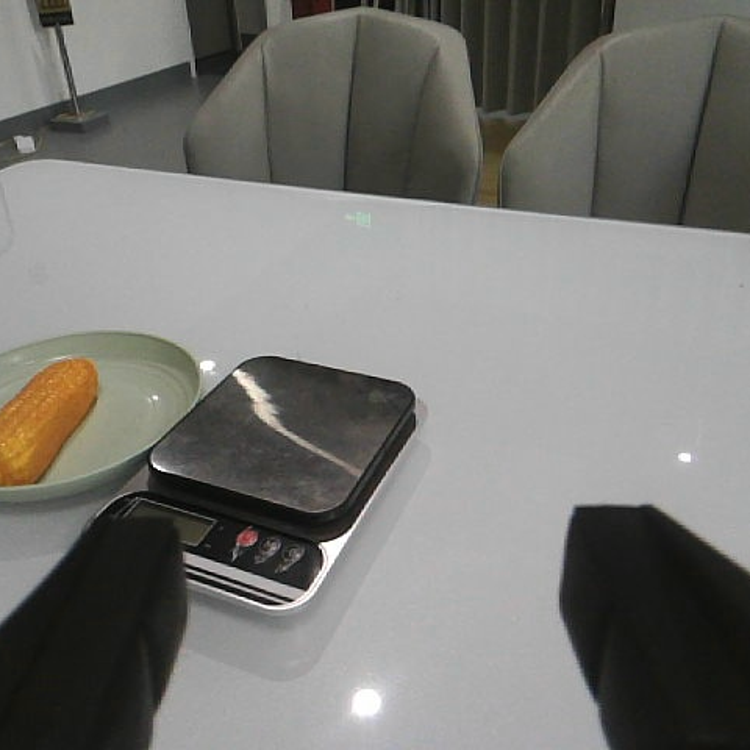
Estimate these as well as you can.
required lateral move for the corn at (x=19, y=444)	left
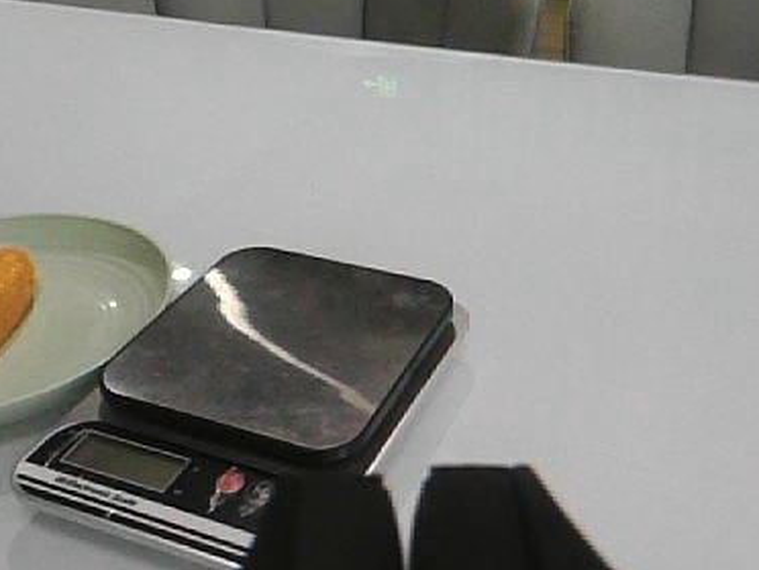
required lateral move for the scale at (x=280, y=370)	left
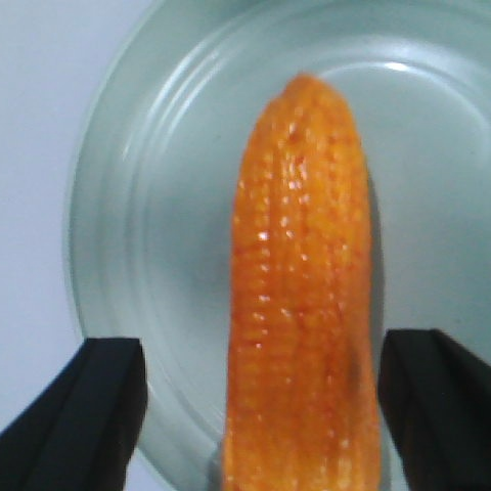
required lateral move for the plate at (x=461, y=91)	right
